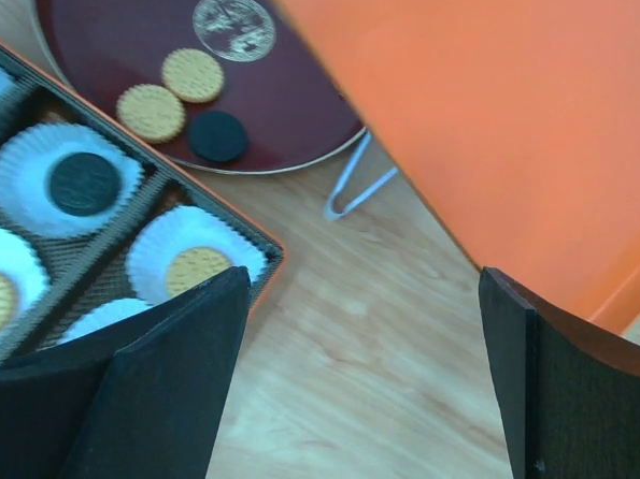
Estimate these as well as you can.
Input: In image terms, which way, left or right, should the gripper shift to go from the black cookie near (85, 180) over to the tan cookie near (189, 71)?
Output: right
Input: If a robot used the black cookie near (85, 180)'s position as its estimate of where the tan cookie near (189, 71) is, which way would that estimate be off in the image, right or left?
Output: left
